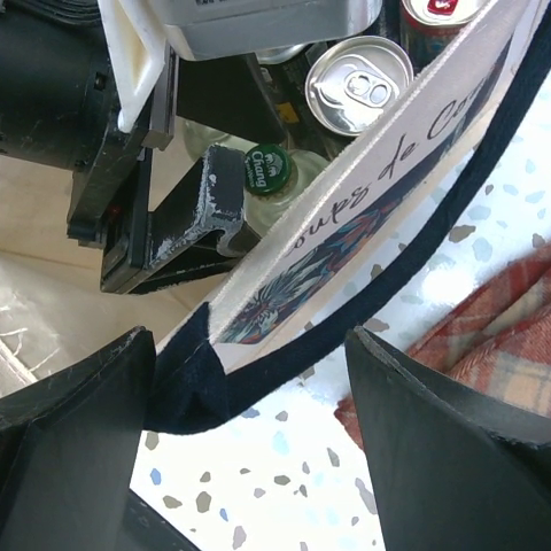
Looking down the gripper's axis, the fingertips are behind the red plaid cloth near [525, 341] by 7 centimeters.
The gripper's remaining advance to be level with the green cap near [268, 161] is 10 centimeters.
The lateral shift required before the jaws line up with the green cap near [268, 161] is 1 centimeter right.
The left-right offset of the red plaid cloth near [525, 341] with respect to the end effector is 17 centimeters right.
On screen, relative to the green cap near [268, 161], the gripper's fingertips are lower.
